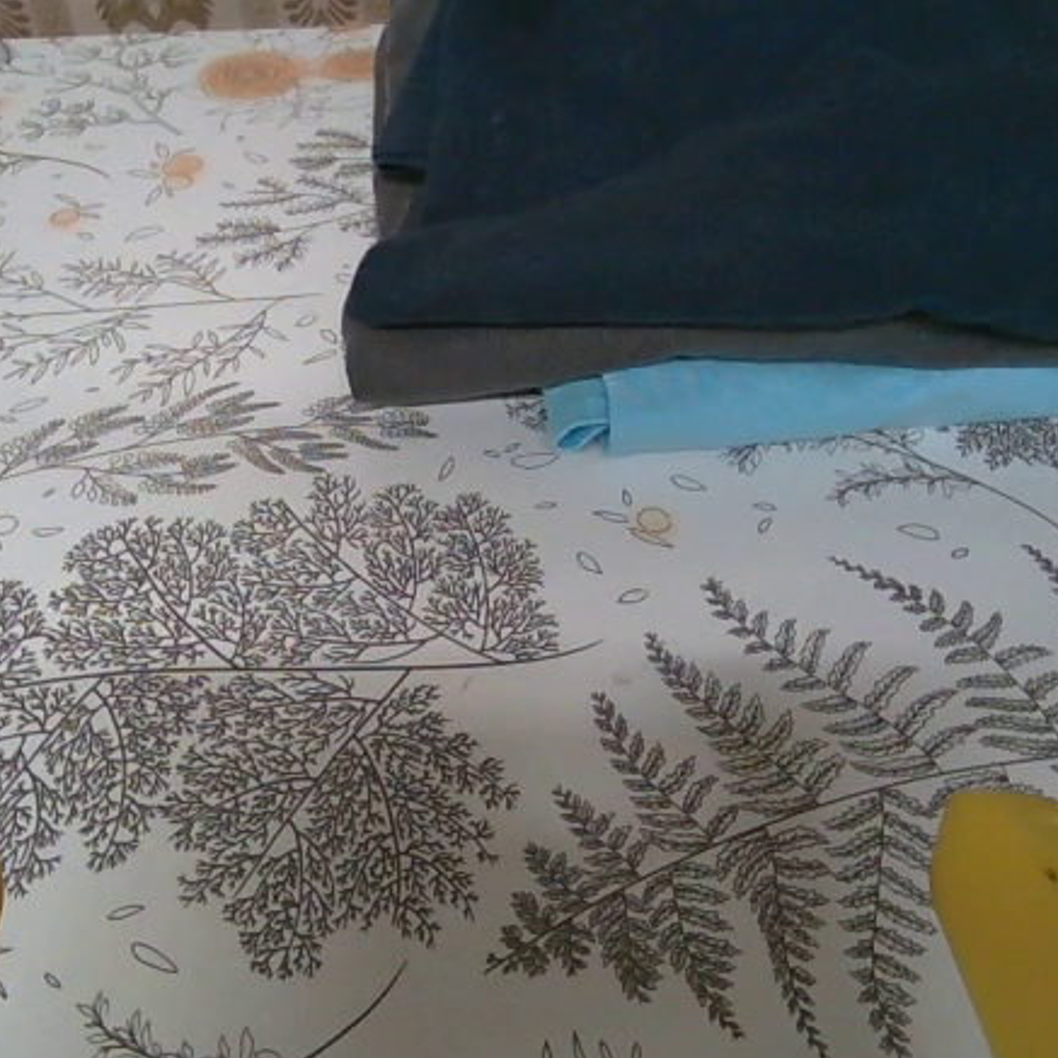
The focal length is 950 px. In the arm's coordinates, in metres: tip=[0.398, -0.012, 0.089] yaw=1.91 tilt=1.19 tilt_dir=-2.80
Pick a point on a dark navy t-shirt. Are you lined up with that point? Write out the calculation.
Dark navy t-shirt: at (814, 98)
Going straight down, the gripper lands at: (476, 1031)
Error right in the picture ≈ 0.082 m
Error up in the picture ≈ 0.165 m
Picture right, in the arm's axes = (cos(yaw), sin(yaw)) = (cos(1.91), sin(1.91)) = (-0.333, 0.943)
Picture up, in the arm's axes = (-sin(yaw), cos(yaw)) = (-0.943, -0.333)
Move = error right · picture right + error up · picture up = 0.082 · (-0.333, 0.943) + 0.165 · (-0.943, -0.333) = (-0.183, 0.022) m
New position = tip + move = (0.398, -0.012) + (-0.183, 0.022) = (0.215, 0.010) m
Length of the move = √((-0.183)² + 0.022²) = 0.184 m
Lined up (within 0.02 m)? 0.184 ≥ 0.02, so no
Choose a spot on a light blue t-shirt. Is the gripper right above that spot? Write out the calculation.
Light blue t-shirt: at (763, 403)
Going straight down, the gripper lands at: (476, 1031)
Error right in the picture ≈ 0.069 m
Error up in the picture ≈ 0.120 m
Picture right, in the arm's axes = (cos(yaw), sin(yaw)) = (cos(1.91), sin(1.91)) = (-0.333, 0.943)
Picture up, in the arm's axes = (-sin(yaw), cos(yaw)) = (-0.943, -0.333)
Move = error right · picture right + error up · picture up = 0.069 · (-0.333, 0.943) + 0.120 · (-0.943, -0.333) = (-0.136, 0.025) m
New position = tip + move = (0.398, -0.012) + (-0.136, 0.025) = (0.262, 0.013) m
Length of the move = √((-0.136)² + 0.025²) = 0.138 m
Lined up (within 0.02 m)? 0.138 ≥ 0.02, so no
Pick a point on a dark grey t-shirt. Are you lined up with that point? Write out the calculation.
Dark grey t-shirt: at (473, 361)
Going straight down, the gripper lands at: (476, 1031)
Error right in the picture ≈ 0.004 m
Error up in the picture ≈ 0.131 m
Picture right, in the arm's axes = (cos(yaw), sin(yaw)) = (cos(1.91), sin(1.91)) = (-0.333, 0.943)
Picture up, in the arm's axes = (-sin(yaw), cos(yaw)) = (-0.943, -0.333)
Move = error right · picture right + error up · picture up = 0.004 · (-0.333, 0.943) + 0.131 · (-0.943, -0.333) = (-0.125, -0.040) m
New position = tip + move = (0.398, -0.012) + (-0.125, -0.040) = (0.273, -0.052) m
Length of the move = √((-0.125)² + (-0.040)²) = 0.131 m
Lined up (within 0.02 m)? 0.131 ≥ 0.02, so no
